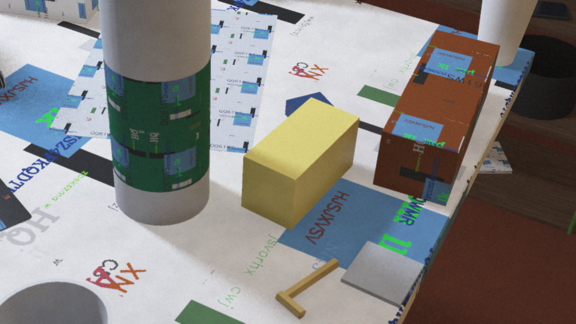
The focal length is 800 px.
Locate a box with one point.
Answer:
(436, 117)

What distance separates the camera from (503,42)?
96.1 centimetres

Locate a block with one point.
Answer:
(299,162)

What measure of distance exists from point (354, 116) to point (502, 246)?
1.230 metres

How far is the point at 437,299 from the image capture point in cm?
175.3

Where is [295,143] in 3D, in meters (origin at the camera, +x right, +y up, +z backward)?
(0.007, 0.017, -0.736)

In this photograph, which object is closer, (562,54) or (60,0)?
(60,0)

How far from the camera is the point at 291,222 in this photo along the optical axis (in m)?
0.727

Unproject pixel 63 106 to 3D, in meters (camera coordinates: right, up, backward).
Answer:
(-0.240, 0.060, -0.859)

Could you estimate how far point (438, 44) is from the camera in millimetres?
884

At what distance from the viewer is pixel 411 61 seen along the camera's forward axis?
0.981 metres

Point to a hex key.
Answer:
[303, 285]

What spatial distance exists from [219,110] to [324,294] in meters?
0.279

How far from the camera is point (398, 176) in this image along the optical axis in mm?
773

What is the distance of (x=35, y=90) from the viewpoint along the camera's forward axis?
87.9cm

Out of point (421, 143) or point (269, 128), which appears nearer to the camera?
point (421, 143)

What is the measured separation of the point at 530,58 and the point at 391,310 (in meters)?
0.479

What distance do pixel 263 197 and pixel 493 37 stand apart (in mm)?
399

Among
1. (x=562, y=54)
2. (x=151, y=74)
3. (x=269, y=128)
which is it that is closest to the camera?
(x=151, y=74)

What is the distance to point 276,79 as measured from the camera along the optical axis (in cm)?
92.9

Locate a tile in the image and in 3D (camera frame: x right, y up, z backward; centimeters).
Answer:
[382,274], at (8.2, -9.7, -69.2)
